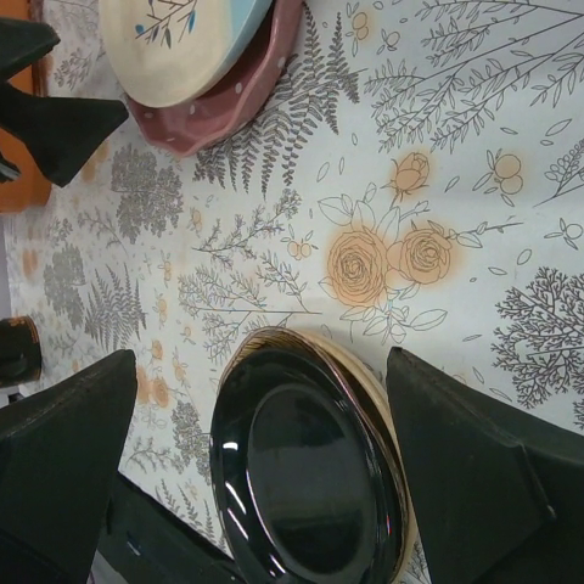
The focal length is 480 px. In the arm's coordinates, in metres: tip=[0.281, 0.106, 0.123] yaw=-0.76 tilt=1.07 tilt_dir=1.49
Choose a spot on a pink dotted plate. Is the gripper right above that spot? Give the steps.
Pink dotted plate: at (183, 128)
Going straight down, the gripper lands at: (442, 320)
Gap right in the image ≈ -0.198 m
Gap up in the image ≈ 0.117 m
Image right, in the arm's axes = (cos(yaw), sin(yaw)) = (cos(-0.76), sin(-0.76)) = (0.725, -0.689)
Image up, in the arm's axes = (-sin(yaw), cos(yaw)) = (0.689, 0.725)
Move = gap right · image right + gap up · image up = -0.198 · (0.725, -0.689) + 0.117 · (0.689, 0.725) = (-0.063, 0.221) m
New position = tip + move = (0.281, 0.106) + (-0.063, 0.221) = (0.218, 0.327) m
Length of the move = √((-0.063)² + 0.221²) = 0.230 m
Lined up (within 0.02 m)? 0.230 ≥ 0.02, so no
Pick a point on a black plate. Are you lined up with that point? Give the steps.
Black plate: at (302, 479)
Going straight down, the gripper lands at: (442, 320)
Gap right in the image ≈ -0.067 m
Gap up in the image ≈ -0.097 m
Image right, in the arm's axes = (cos(yaw), sin(yaw)) = (cos(-0.76), sin(-0.76)) = (0.725, -0.689)
Image up, in the arm's axes = (-sin(yaw), cos(yaw)) = (0.689, 0.725)
Move = gap right · image right + gap up · image up = -0.067 · (0.725, -0.689) + (-0.097) · (0.689, 0.725) = (-0.115, -0.024) m
New position = tip + move = (0.281, 0.106) + (-0.115, -0.024) = (0.166, 0.082) m
Length of the move = √((-0.115)² + (-0.024)²) = 0.117 m
Lined up (within 0.02 m)? 0.117 ≥ 0.02, so no
